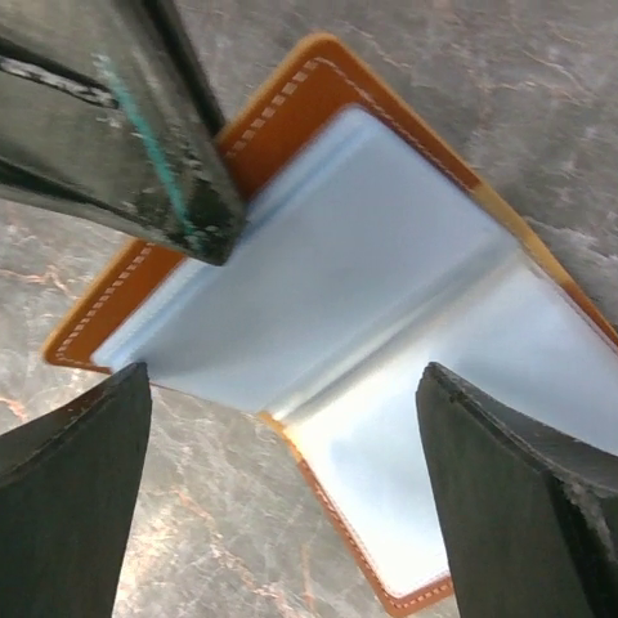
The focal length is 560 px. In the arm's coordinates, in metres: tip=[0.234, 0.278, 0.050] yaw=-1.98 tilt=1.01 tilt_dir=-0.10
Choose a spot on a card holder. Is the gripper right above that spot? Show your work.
Card holder: at (389, 273)
Where the gripper would land: (290, 372)
Error right in the image ≈ 0.029 m
Error up in the image ≈ 0.026 m
Image right, in the arm's axes = (cos(yaw), sin(yaw)) = (cos(-1.98), sin(-1.98)) = (-0.398, -0.917)
Image up, in the arm's axes = (-sin(yaw), cos(yaw)) = (0.917, -0.398)
Move = error right × image right + error up × image up = 0.029 × (-0.398, -0.917) + 0.026 × (0.917, -0.398) = (0.012, -0.037) m
Goal = tip + move = (0.234, 0.278) + (0.012, -0.037) = (0.246, 0.241) m
Distance to move = √(0.012² + (-0.037)²) = 0.039 m
Lined up (within 0.02 m)? 0.039 ≥ 0.02, so no
